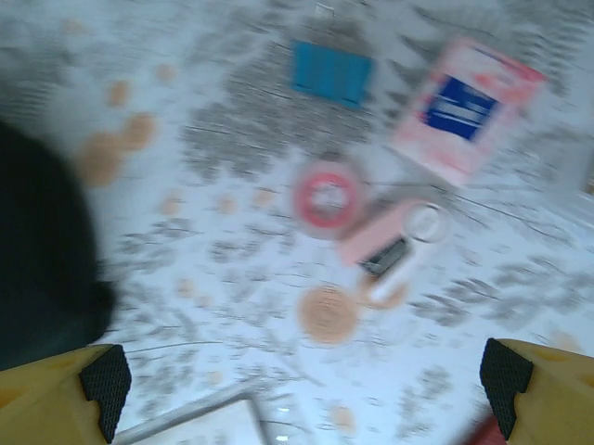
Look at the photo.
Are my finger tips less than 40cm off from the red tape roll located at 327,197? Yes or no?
Yes.

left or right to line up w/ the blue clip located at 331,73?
The answer is right.

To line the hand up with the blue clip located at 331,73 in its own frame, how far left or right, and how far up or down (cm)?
Aligning the claw with the blue clip located at 331,73 in the gripper's frame takes 2.1cm to the right and 6.0cm up.

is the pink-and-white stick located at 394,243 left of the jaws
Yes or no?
No.

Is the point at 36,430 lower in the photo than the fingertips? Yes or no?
Yes.

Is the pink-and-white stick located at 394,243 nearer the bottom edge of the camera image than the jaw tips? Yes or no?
No.

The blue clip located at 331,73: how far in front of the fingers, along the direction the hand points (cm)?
Approximately 17.8cm.

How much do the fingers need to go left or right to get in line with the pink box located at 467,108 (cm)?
9.1cm to the right or so.

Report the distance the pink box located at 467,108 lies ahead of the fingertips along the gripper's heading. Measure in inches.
5.2in more.

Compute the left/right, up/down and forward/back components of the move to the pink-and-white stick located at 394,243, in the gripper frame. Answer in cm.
Move 5.4cm to the right, 2.7cm down and 11.2cm forward.

